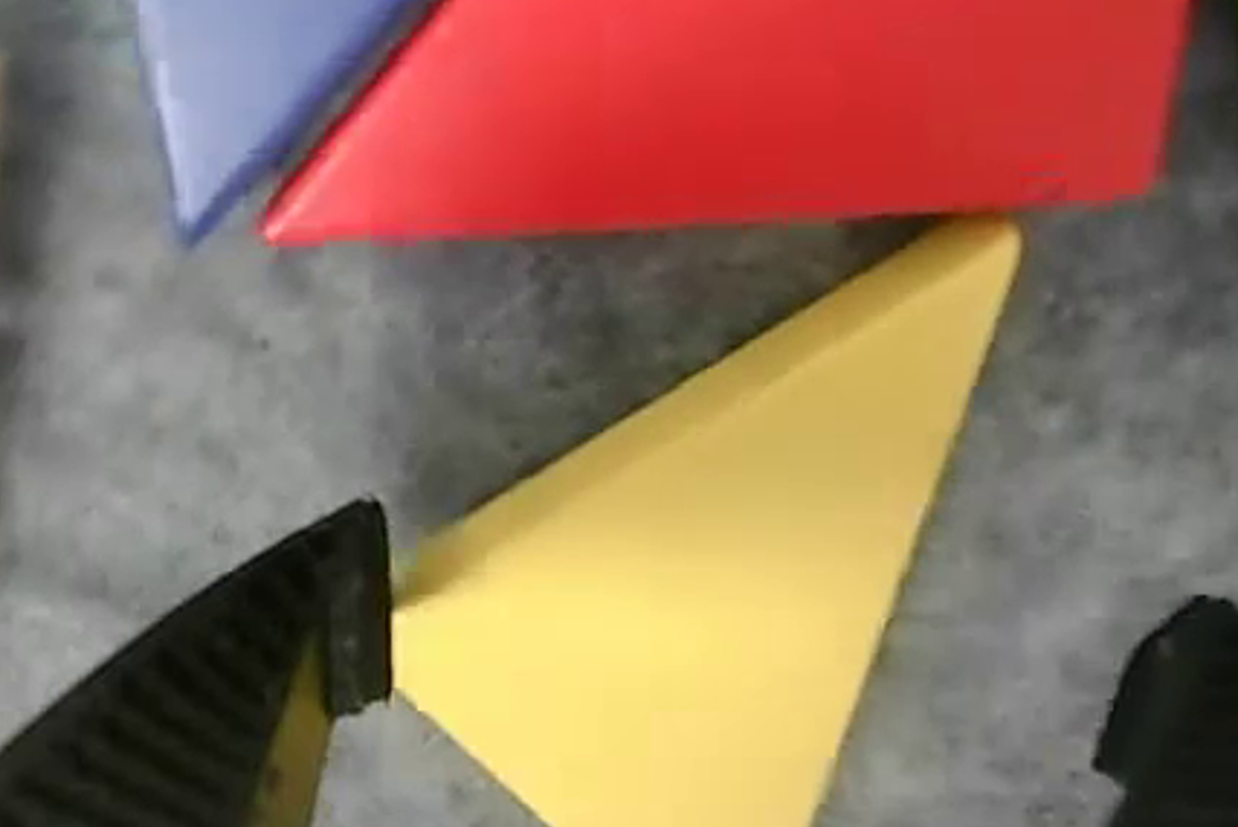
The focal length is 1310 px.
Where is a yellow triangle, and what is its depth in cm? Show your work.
Location: (647, 631)
Endpoints: (529, 479), (888, 612)
Span in the image = √((888 − 529)² + (612 − 479)²) = 383 px
Physical span ≈ 3.6 cm
Distance from the camera = focal length × physical span ÷ span in the image = 1310 × 3.6 ÷ 383 = 12.3 cm
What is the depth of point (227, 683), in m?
0.101
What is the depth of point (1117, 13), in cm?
9.2
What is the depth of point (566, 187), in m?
0.101
